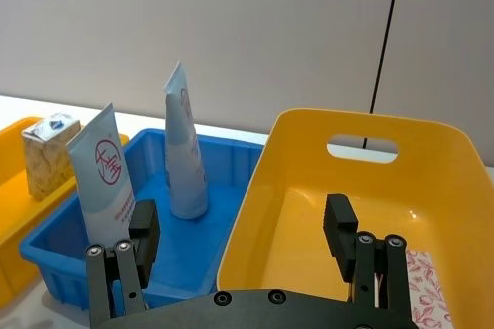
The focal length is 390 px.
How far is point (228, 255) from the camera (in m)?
0.260
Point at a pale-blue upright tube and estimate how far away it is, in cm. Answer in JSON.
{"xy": [184, 160], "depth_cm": 39.6}
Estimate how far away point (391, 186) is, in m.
0.420
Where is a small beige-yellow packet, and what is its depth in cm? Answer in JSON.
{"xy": [49, 158], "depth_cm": 42.4}
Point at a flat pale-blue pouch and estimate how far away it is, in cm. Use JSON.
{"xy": [105, 185], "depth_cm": 30.7}
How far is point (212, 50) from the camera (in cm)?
56.6
